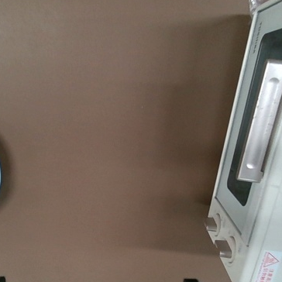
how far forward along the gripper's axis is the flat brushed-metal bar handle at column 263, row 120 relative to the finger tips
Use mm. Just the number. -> 180
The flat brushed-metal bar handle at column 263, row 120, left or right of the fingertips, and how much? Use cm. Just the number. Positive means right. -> 16.5
